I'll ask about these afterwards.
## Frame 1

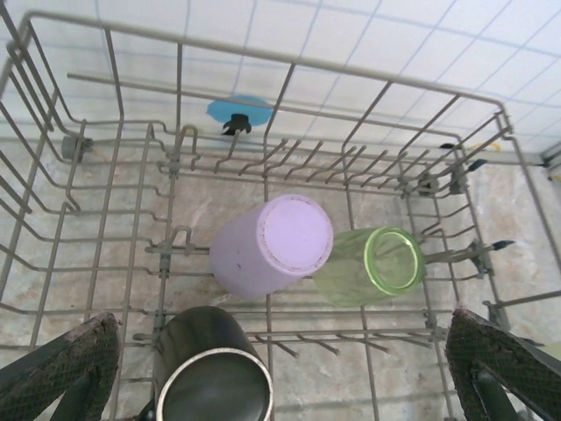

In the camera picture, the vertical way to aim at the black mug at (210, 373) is down.
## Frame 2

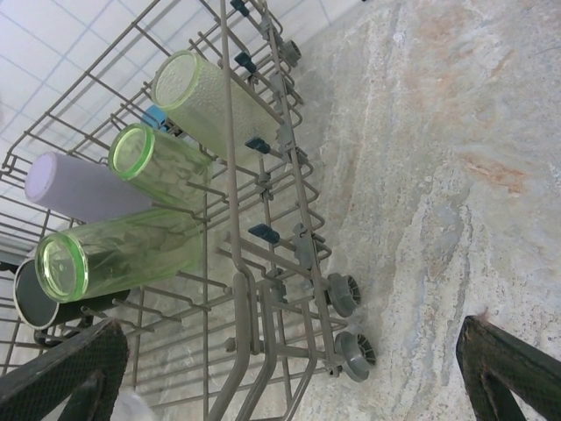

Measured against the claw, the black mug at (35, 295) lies left.
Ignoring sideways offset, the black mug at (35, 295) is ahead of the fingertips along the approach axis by 21.8 centimetres.
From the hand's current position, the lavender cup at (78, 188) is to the left.
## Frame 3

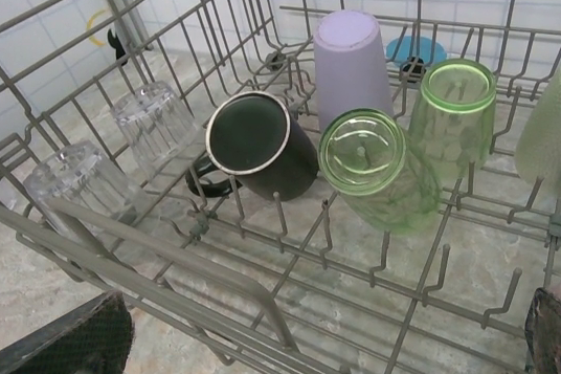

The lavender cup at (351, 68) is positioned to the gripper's right.
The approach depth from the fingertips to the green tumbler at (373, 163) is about 17.1 centimetres.
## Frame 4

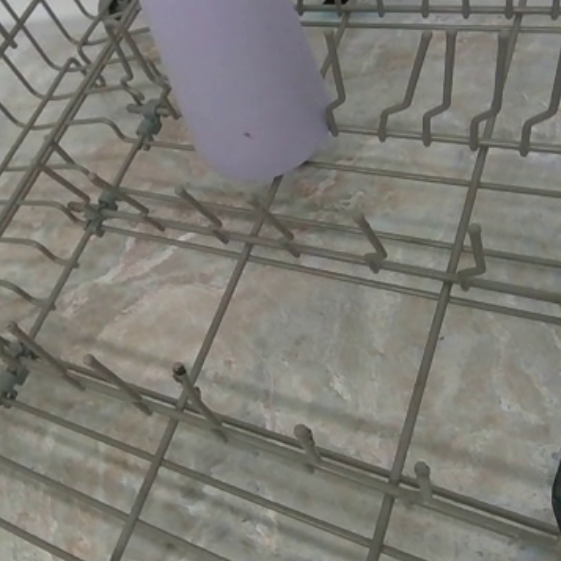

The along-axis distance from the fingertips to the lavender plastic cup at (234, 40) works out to 21.8 centimetres.
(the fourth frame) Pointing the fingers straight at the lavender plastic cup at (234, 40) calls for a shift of 0.9 centimetres to the left and 3.5 centimetres up.
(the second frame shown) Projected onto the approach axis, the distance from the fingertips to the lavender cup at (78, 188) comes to 27.7 centimetres.
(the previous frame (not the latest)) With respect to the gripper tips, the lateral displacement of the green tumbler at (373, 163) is 3.1 centimetres to the right.
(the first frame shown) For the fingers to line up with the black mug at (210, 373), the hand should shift 4.8 centimetres to the left.
